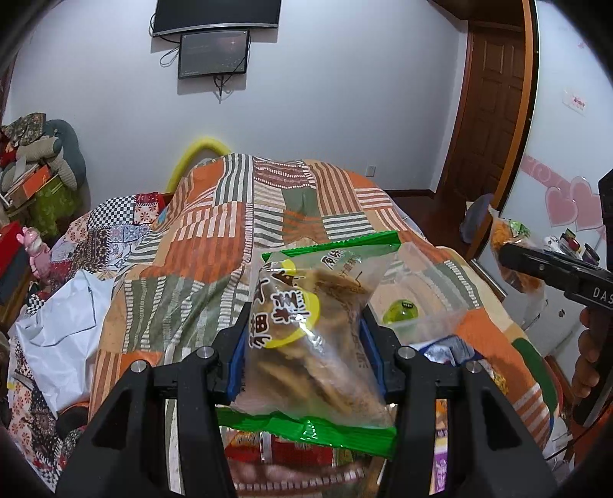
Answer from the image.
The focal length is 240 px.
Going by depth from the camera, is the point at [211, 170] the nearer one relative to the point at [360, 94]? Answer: Yep
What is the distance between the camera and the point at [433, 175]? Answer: 2.12 meters
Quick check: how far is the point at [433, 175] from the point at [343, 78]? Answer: 1.41 meters
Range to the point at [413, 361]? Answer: 0.07 meters
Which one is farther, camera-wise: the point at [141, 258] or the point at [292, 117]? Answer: The point at [292, 117]
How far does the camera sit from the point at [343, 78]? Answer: 1.28 meters
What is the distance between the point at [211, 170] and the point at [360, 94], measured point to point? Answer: 1.30 meters
